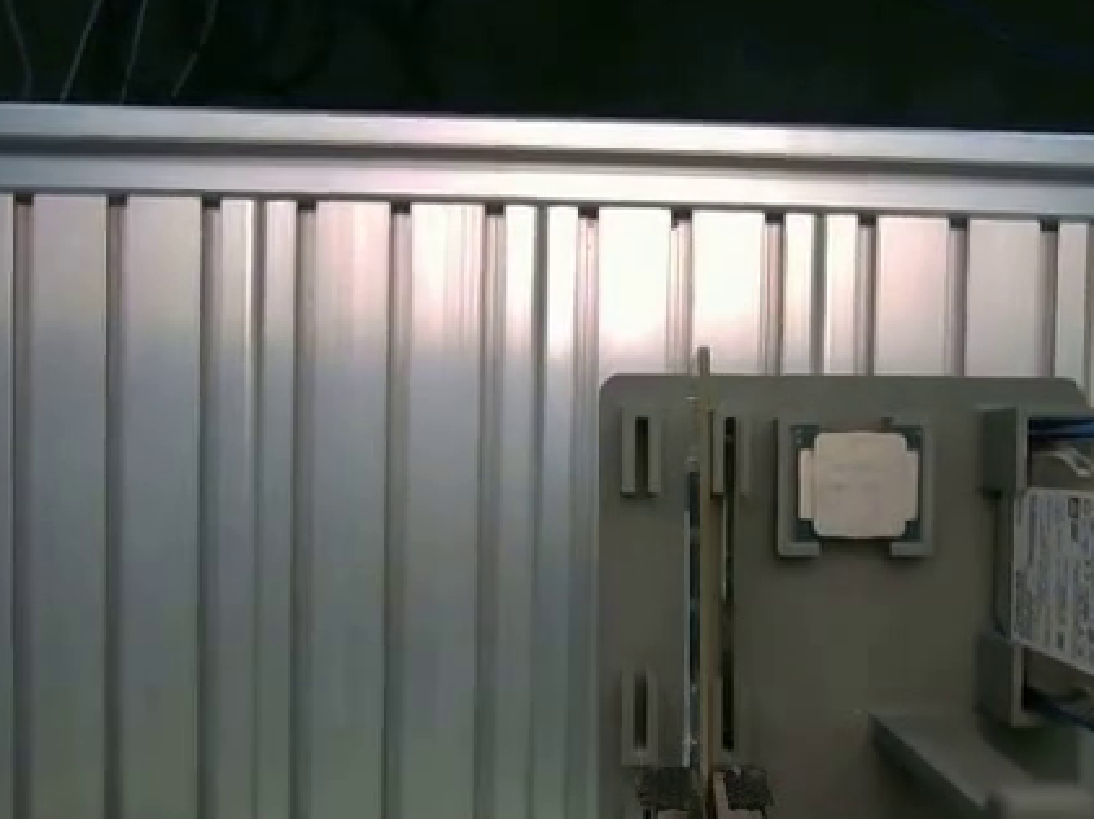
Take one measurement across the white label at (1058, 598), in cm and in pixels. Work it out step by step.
Actual size: about 6.1 cm
Opposite edges: (1057, 658), (1061, 490)
Size in pixels = sqrt((1061 - 1057)^2 + (658 - 490)^2) = 168 px
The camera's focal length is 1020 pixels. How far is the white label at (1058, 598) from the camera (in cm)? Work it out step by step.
Distance from the camera = focal length * actual size / size in pixels = 1020 * 6.1 / 168 = 37.0 cm
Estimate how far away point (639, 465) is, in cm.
41.9
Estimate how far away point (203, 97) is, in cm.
124.6
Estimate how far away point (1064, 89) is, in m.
1.282
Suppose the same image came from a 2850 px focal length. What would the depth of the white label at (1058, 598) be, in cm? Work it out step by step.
Distance from the camera = focal length * actual size / size in pixels = 2850 * 6.1 / 168 = 103.5 cm
